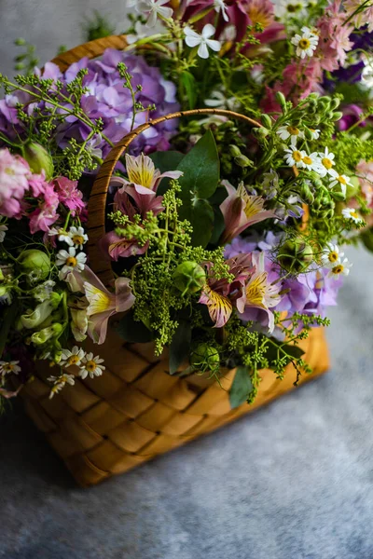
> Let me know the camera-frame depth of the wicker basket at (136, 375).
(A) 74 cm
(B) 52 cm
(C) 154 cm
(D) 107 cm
(A)
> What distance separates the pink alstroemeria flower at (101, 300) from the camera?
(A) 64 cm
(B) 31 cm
(A)
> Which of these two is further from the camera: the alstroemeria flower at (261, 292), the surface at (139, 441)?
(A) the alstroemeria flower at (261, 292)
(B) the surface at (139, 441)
(B)
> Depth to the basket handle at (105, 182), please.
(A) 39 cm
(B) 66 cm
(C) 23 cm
(B)
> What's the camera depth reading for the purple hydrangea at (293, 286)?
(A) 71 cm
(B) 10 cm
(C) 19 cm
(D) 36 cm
(A)
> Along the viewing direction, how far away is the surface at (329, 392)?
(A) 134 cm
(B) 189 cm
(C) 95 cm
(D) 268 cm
(C)
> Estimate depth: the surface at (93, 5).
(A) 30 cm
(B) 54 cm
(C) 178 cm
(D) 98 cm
(D)
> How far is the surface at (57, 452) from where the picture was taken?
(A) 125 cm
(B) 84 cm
(B)
